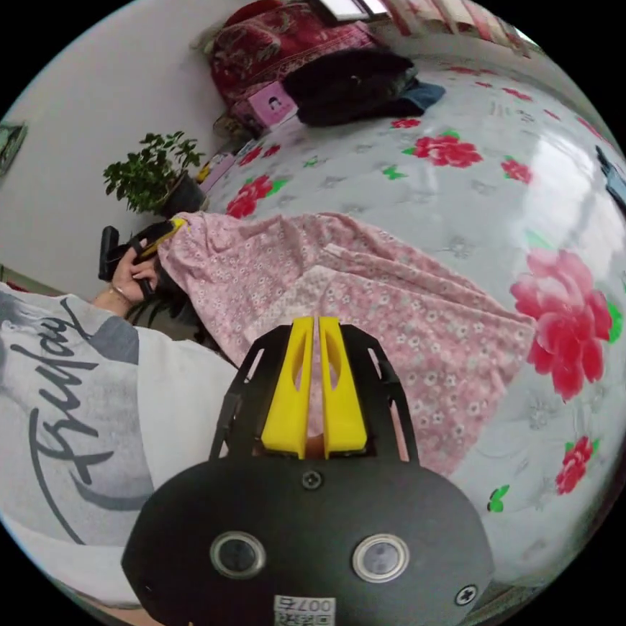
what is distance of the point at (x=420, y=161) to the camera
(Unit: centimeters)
Its depth is about 30.3 cm.
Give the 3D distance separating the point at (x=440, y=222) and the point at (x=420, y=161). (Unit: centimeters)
It comes to 17.5 cm.
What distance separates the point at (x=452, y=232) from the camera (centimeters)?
23.6 cm or so.
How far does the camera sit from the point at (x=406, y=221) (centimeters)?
Close to 27.9 cm.
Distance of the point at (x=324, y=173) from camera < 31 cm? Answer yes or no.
no
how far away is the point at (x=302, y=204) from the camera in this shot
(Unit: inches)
The point at (x=302, y=204) sits about 16.5 in away.
